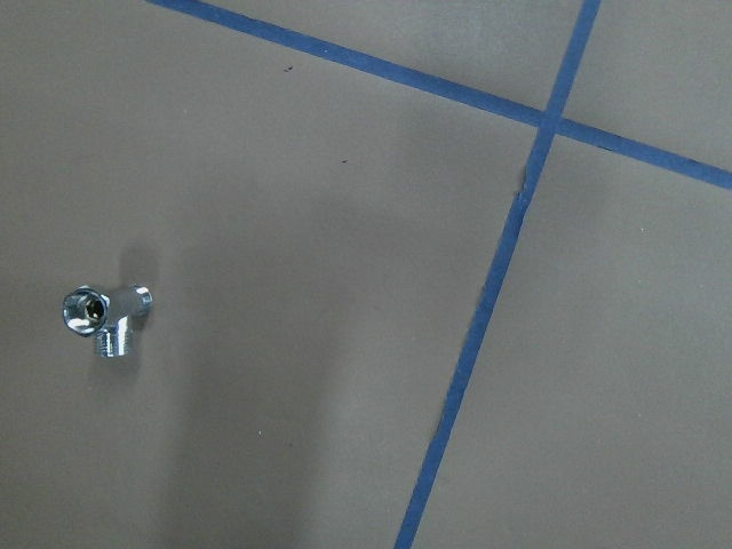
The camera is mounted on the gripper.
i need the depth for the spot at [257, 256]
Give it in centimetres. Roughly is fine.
32 cm
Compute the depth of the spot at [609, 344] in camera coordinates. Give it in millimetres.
319 mm
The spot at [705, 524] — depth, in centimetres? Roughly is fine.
32 cm
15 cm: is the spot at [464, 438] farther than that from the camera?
yes
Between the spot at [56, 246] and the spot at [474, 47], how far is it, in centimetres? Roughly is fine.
28 cm
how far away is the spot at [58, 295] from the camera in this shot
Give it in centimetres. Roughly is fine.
33 cm
